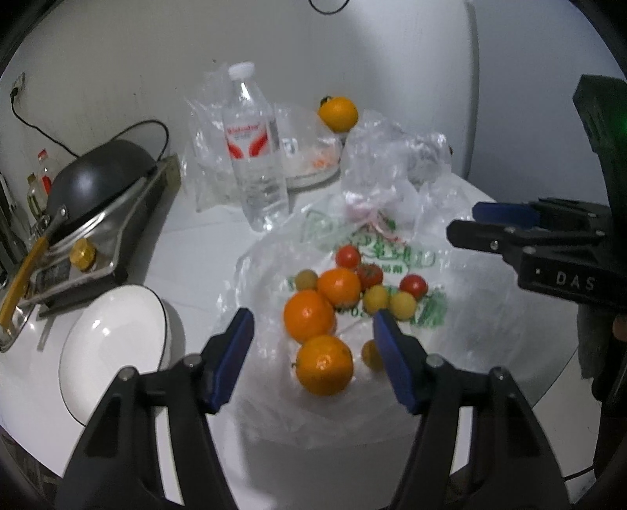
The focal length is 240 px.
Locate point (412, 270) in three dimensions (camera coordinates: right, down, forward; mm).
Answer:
(112, 18, 250)

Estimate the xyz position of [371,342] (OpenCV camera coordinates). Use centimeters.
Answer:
(4.5, 6.7, 17.0)

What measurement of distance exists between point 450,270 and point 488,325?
0.08 m

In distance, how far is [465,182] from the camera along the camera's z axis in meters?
0.41

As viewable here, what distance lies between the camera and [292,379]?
17.1 centimetres

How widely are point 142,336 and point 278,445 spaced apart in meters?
0.18

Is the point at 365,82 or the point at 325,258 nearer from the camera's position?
the point at 325,258

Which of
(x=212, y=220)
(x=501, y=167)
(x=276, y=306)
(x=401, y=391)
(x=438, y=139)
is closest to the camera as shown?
(x=401, y=391)

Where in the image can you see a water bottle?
[255, 157]

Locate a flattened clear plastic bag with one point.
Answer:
[470,314]

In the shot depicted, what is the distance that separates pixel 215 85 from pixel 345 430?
1.681 feet

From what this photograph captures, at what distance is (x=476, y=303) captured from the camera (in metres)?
0.20

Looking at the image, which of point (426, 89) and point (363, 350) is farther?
point (426, 89)

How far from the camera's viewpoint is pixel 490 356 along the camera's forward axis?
0.15m

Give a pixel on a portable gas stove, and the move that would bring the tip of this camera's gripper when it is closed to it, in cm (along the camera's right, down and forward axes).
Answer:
(107, 254), offset (-25.1, -3.4, 8.7)

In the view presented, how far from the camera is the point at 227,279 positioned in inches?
10.57

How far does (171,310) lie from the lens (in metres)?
0.24

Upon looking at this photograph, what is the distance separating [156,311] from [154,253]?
0.16 meters

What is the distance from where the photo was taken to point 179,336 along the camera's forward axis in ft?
0.69

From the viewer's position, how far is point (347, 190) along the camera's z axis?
0.901 ft
